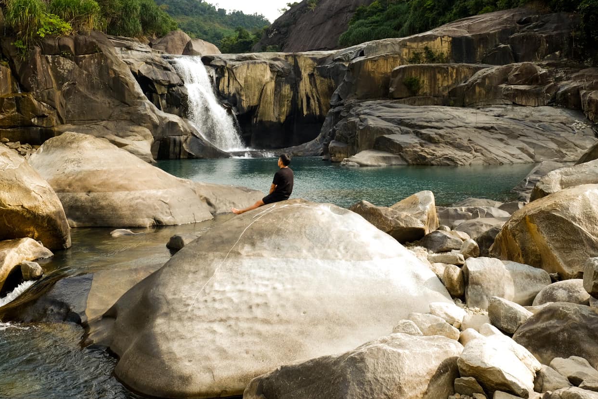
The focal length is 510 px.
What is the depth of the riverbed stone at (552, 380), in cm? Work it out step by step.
Endpoints: (534, 384), (571, 384)
Physical span ~ 25.0 cm
Span in the image = 571 - 534 = 37 px
Distance from the camera = focal length * physical span / span in the image = 510 * 25.0 / 37 = 344.6 cm
